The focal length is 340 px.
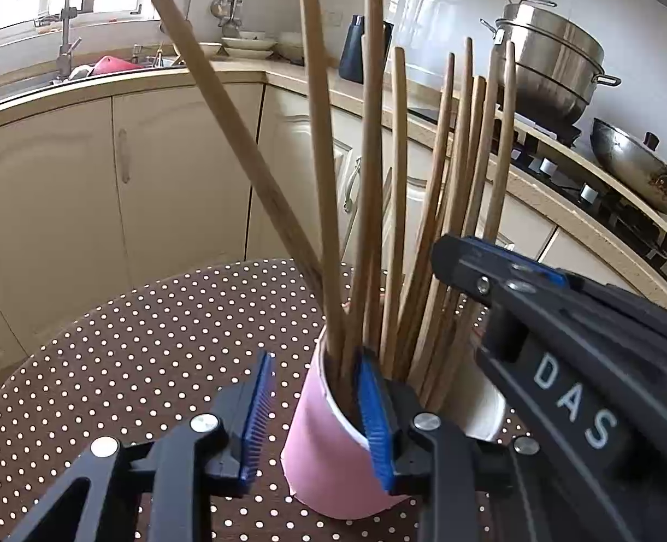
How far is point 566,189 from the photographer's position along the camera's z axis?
0.554 metres

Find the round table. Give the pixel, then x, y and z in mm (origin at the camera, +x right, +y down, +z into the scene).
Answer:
(145, 357), at (-136, 63, 211)

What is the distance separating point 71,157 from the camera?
55.9 centimetres

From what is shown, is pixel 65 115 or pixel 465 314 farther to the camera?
pixel 65 115

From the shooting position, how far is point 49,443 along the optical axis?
136mm

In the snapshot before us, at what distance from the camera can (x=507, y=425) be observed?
0.764ft

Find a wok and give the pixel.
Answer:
[636, 166]

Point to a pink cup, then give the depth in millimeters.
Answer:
[330,460], 117 millimeters

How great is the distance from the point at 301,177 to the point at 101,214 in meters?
0.554

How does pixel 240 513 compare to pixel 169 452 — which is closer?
pixel 169 452

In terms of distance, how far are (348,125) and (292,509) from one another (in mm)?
743

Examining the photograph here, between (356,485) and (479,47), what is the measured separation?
1302 millimetres

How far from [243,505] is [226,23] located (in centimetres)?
157.0

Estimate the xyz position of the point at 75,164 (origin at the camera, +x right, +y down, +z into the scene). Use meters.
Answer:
(-0.588, -0.250, 0.576)

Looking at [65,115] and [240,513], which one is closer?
[240,513]

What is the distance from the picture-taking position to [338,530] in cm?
15.4

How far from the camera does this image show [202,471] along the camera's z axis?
6.3 centimetres

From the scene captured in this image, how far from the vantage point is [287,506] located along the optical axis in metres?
0.160

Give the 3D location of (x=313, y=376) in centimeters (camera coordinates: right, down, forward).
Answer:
(-0.7, 3.8, 11.8)

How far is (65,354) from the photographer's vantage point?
18.7cm
